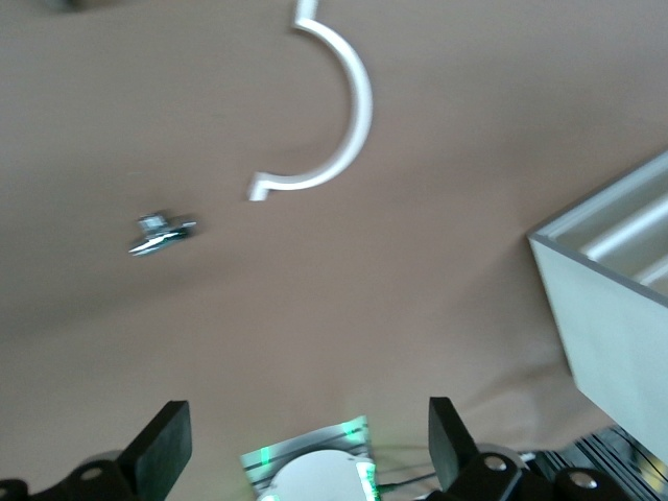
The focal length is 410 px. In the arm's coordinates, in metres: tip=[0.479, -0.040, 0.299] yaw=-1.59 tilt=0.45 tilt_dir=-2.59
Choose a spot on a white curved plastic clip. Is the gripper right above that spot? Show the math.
White curved plastic clip: pixel (265, 182)
Going straight down, the gripper lands at: (253, 192)
Gap right in the image ≈ 0.013 m
Gap up in the image ≈ 0.011 m
Image right, in the arm's axes = (cos(yaw), sin(yaw)) = (cos(-1.59), sin(-1.59)) = (-0.019, -1.000)
Image up, in the arm's axes = (-sin(yaw), cos(yaw)) = (1.000, -0.019)
Move = gap right × image right + gap up × image up = 0.013 × (-0.019, -1.000) + 0.011 × (1.000, -0.019) = (0.011, -0.013) m
New position = tip + move = (0.479, -0.040) + (0.011, -0.013) = (0.490, -0.053) m
Distance to move = √(0.011² + (-0.013)²) = 0.017 m
Lined up (within 0.02 m)? 0.017 < 0.02, so yes
